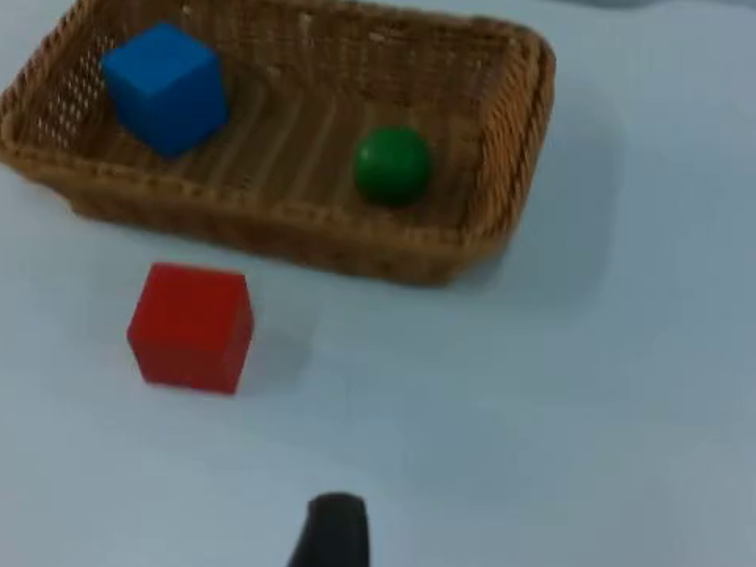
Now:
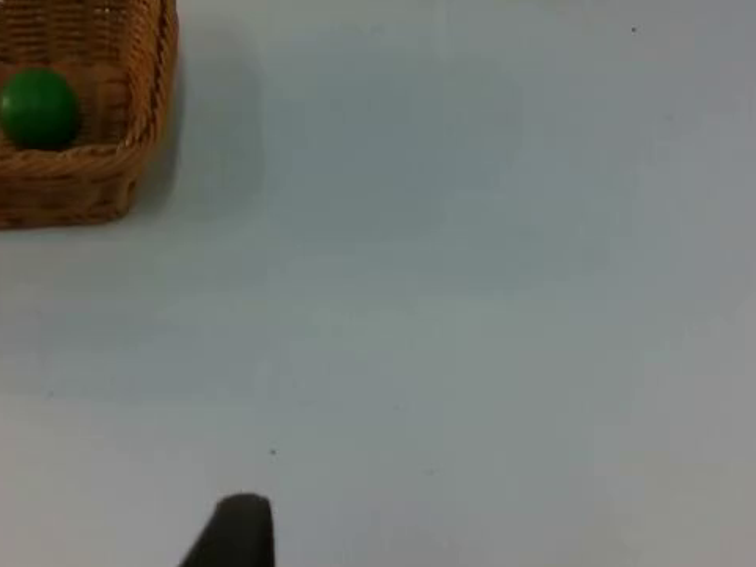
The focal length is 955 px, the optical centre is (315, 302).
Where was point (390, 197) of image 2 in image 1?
[740, 328]
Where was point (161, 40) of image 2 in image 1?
[531, 117]
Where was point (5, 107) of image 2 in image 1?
[362, 157]
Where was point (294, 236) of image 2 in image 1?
[623, 350]
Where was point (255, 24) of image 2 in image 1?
[626, 91]
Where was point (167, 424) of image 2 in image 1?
[453, 529]
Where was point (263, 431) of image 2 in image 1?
[550, 566]
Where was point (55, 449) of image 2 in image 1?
hidden
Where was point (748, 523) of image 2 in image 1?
out of view
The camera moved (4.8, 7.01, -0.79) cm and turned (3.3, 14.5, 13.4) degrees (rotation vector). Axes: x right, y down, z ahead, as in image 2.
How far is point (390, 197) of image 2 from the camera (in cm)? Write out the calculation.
In image 1: (740, 328)
Lens distortion: small
Without the rotation = (740, 328) rotated by (-3.3, -14.5, -13.4) degrees = (478, 314)
Shift in y = 314 - 197 = 117 px
Pixels from centre = 314 - 302 = 12 px
Depth = (focal length * move down - pixels from centre * move ahead) / shift = (955 * 7.01 - 12 * (-0.79)) / 117 = (6694.55 - (-9.48)) / 117 = 6704.03 / 117 = 57.3 cm
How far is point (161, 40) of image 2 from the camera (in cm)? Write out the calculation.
In image 1: (531, 117)
Lens distortion: small
Without the rotation = (531, 117) rotated by (-3.3, -14.5, -13.4) degrees = (246, 160)
Shift in y = 160 - 40 = 120 px
Pixels from centre = 160 - 302 = -142 px
Depth = (focal length * move down - pixels from centre * move ahead) / shift = (955 * 7.01 - (-142) * (-0.79)) / 120 = (6694.55 - 112.18) / 120 = 6582.37 / 120 = 54.9 cm
